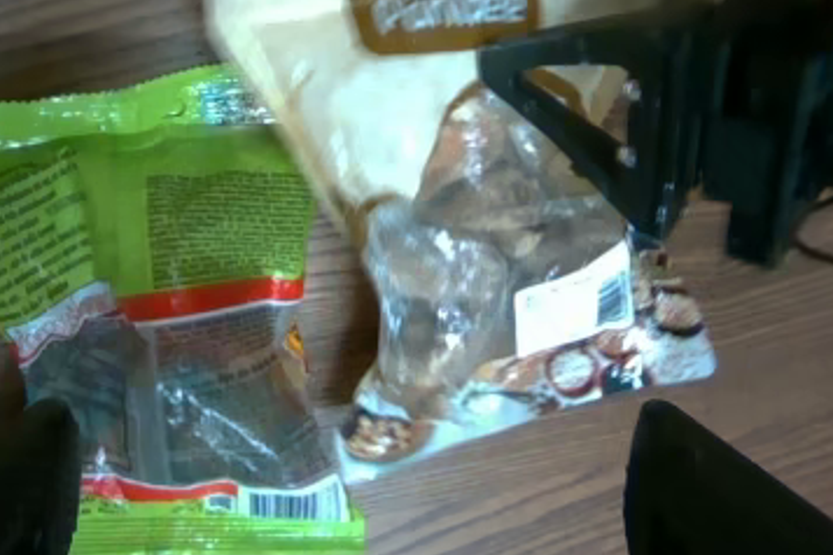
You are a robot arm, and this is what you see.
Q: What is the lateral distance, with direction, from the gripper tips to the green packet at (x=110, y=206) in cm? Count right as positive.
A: -7.4
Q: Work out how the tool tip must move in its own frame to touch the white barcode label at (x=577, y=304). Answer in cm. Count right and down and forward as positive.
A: [8.7, 9.5, 16.1]
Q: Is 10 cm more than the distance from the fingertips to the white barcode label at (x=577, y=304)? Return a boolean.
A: False
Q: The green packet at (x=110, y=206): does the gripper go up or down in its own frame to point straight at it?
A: down
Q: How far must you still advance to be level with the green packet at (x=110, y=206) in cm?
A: 14.1
